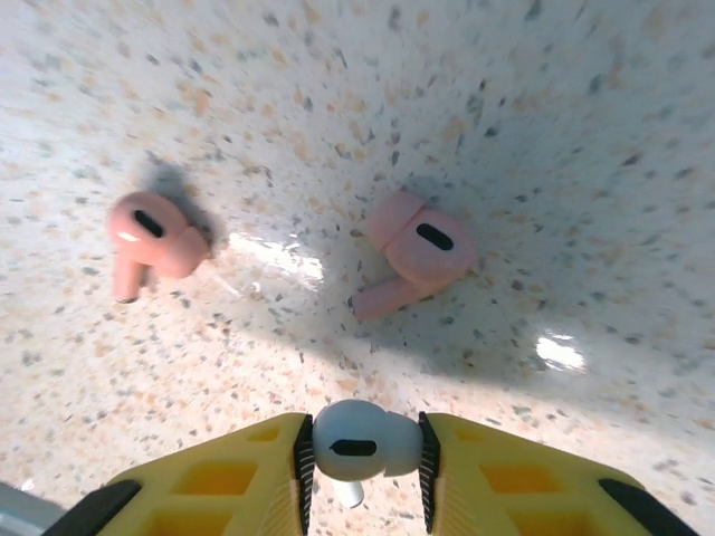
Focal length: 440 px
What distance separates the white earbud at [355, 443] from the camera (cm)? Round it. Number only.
8

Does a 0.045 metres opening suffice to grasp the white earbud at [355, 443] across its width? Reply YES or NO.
YES

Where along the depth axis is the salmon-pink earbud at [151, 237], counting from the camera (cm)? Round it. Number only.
10

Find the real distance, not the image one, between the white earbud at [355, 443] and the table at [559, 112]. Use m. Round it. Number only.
0.07

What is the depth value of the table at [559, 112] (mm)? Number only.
80

